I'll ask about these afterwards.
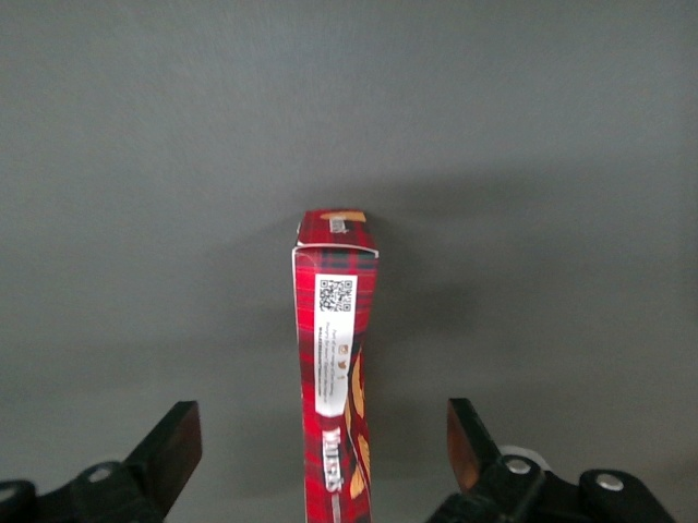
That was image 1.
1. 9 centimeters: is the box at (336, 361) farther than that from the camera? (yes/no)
yes
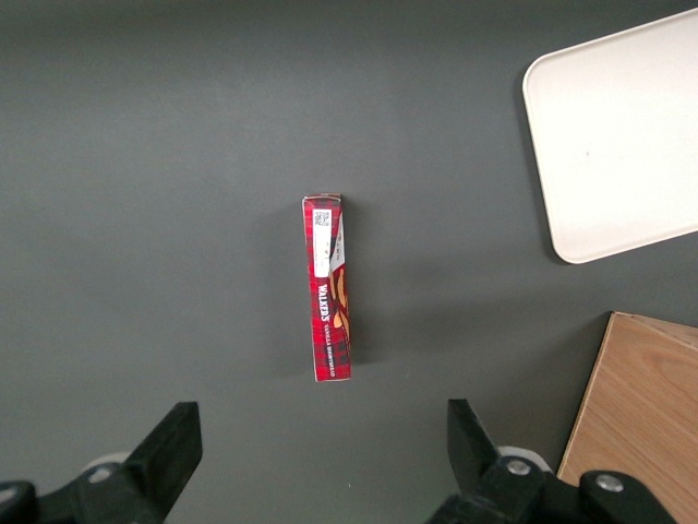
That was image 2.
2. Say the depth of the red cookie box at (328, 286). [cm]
46.1
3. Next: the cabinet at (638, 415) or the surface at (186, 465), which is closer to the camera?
surface at (186, 465)
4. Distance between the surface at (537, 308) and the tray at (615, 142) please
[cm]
23.4
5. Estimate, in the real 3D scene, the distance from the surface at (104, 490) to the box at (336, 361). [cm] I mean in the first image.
12.3
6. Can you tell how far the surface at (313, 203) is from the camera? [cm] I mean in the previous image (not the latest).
29.1
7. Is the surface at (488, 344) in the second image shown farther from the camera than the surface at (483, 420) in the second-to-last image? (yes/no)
yes
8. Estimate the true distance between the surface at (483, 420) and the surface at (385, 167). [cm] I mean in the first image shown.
22.2
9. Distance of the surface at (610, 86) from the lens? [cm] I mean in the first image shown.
27.7
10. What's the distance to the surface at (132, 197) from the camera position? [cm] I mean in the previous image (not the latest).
28.5
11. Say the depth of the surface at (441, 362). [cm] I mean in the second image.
59.3
